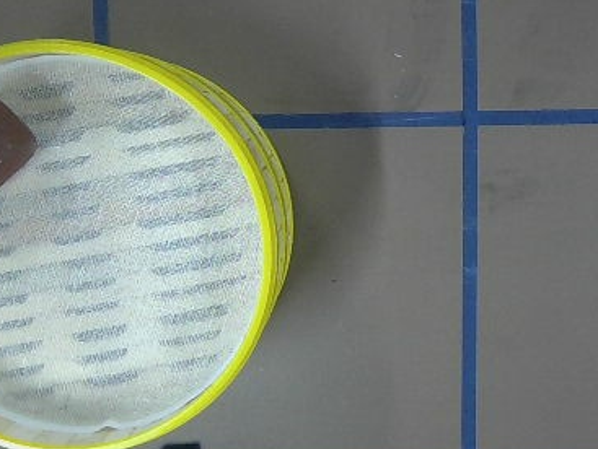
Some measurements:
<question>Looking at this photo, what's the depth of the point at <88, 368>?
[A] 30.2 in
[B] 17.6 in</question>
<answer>[B] 17.6 in</answer>
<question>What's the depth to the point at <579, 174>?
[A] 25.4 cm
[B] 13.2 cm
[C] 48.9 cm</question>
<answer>[C] 48.9 cm</answer>
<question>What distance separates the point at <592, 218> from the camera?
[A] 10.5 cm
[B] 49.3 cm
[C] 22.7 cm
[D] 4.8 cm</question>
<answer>[B] 49.3 cm</answer>
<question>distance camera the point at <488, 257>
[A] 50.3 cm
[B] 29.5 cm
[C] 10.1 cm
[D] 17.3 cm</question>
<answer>[A] 50.3 cm</answer>
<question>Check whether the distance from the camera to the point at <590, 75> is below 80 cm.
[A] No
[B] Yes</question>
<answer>[B] Yes</answer>
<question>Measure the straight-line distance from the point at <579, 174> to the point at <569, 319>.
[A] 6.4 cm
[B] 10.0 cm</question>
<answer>[B] 10.0 cm</answer>
